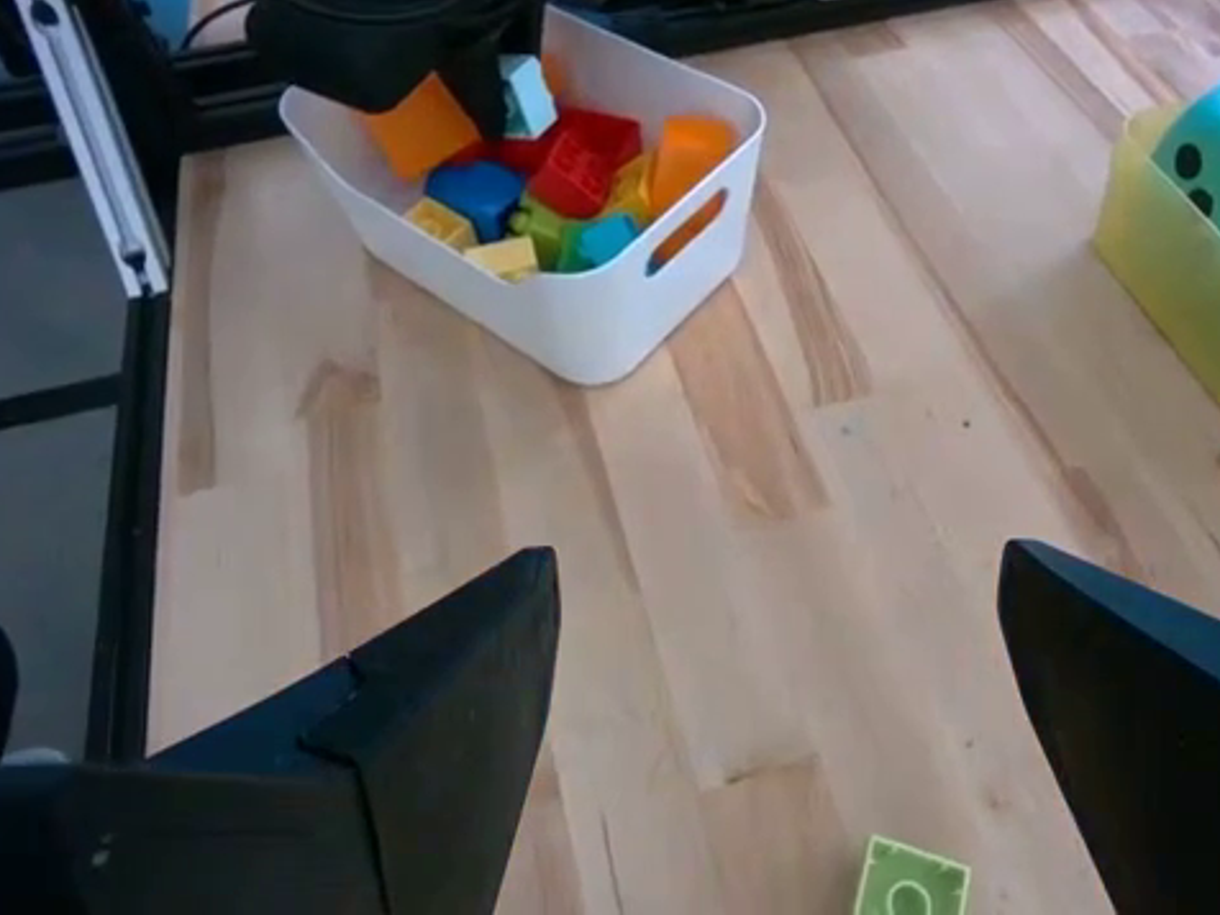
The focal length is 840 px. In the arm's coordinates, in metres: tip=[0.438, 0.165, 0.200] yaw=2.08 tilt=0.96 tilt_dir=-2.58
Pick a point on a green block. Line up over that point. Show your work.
Green block: pixel (898, 867)
Where the gripper would land: (798, 847)
Offset right in the picture ≈ 0.031 m
Offset up in the picture ≈ -0.008 m
Picture right, in the arm's axes = (cos(yaw), sin(yaw)) = (cos(2.08), sin(2.08)) = (-0.487, 0.873)
Picture up, in the arm's axes = (-sin(yaw), cos(yaw)) = (-0.873, -0.487)
Move = offset right × picture right + offset up × picture up = 0.031 × (-0.487, 0.873) + (-0.008) × (-0.873, -0.487) = (-0.008, 0.031) m
Target = tip + move = (0.438, 0.165) + (-0.008, 0.031) = (0.430, 0.196) m
Distance to move = √((-0.008)² + 0.031²) = 0.032 m
Lined up before the move (within 0.02 m)? 0.032 ≥ 0.02, so no
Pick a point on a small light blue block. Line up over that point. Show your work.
Small light blue block: pixel (529, 98)
Where the gripper would land: (798, 847)
Offset right in the picture ≈ -0.108 m
Offset up in the picture ≈ 0.302 m
Picture right, in the arm's axes = (cos(yaw), sin(yaw)) = (cos(2.08), sin(2.08)) = (-0.487, 0.873)
Picture up, in the arm's axes = (-sin(yaw), cos(yaw)) = (-0.873, -0.487)
Move = offset right × picture right + offset up × picture up = -0.108 × (-0.487, 0.873) + 0.302 × (-0.873, -0.487) = (-0.211, -0.241) m
Target = tip + move = (0.438, 0.165) + (-0.211, -0.241) = (0.227, -0.076) m
Distance to move = √((-0.211)² + (-0.241)²) = 0.320 m
Lined up before the move (within 0.02 m)? 0.320 ≥ 0.02, so no
